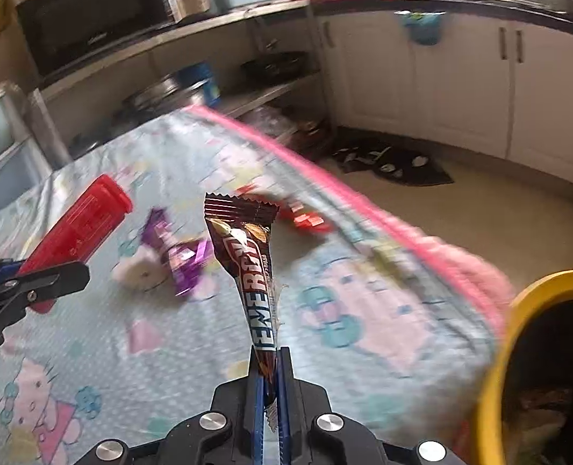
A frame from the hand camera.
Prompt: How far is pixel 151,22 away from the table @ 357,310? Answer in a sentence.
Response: It's about 901 millimeters.

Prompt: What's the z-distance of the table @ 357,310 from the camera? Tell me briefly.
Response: Roughly 200 millimeters.

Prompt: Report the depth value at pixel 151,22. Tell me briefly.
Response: Maybe 707 millimeters.

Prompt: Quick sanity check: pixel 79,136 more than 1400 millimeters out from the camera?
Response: No.

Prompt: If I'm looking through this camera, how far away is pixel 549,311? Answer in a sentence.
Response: I'd say 223 millimeters.

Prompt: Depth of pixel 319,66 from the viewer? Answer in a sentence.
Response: It's about 1410 millimeters away.

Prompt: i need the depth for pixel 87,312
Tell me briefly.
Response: Estimated at 250 millimeters.

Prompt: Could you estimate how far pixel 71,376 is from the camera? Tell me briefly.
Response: 196 millimeters or so.

